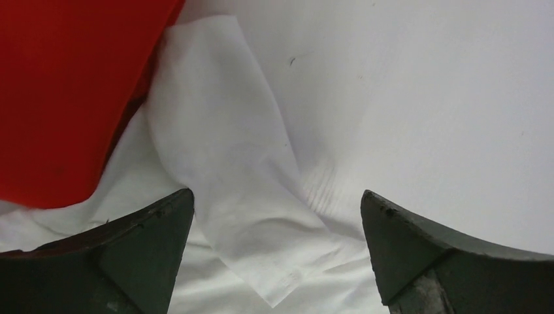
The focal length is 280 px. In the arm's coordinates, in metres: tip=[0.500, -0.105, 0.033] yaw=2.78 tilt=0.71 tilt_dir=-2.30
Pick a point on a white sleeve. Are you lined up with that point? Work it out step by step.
White sleeve: pixel (229, 150)
Where the gripper would land if it went straight down: (269, 190)
Gap right in the image ~ -0.021 m
Gap up in the image ~ 0.024 m
Image right, in the arm's axes = (cos(yaw), sin(yaw)) = (cos(2.78), sin(2.78)) = (-0.935, 0.354)
Image up, in the arm's axes = (-sin(yaw), cos(yaw)) = (-0.354, -0.935)
Move = gap right * image right + gap up * image up = -0.021 * (-0.935, 0.354) + 0.024 * (-0.354, -0.935) = (0.011, -0.030) m
New position = tip + move = (0.500, -0.105) + (0.011, -0.030) = (0.511, -0.135) m
Distance to move = sqrt(0.011**2 + (-0.030)**2) = 0.032 m
Lined up (within 0.02 m)? 0.032 >= 0.02, so no
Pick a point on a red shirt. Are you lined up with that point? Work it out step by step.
Red shirt: pixel (66, 91)
Where the gripper would land if it went straight down: (269, 190)
Gap right in the image ~ -0.088 m
Gap up in the image ~ 0.053 m
Image right, in the arm's axes = (cos(yaw), sin(yaw)) = (cos(2.78), sin(2.78)) = (-0.935, 0.354)
Image up, in the arm's axes = (-sin(yaw), cos(yaw)) = (-0.354, -0.935)
Move = gap right * image right + gap up * image up = -0.088 * (-0.935, 0.354) + 0.053 * (-0.354, -0.935) = (0.064, -0.081) m
New position = tip + move = (0.500, -0.105) + (0.064, -0.081) = (0.564, -0.186) m
Distance to move = sqrt(0.064**2 + (-0.081)**2) = 0.103 m
Lined up (within 0.02 m)? 0.103 >= 0.02, so no
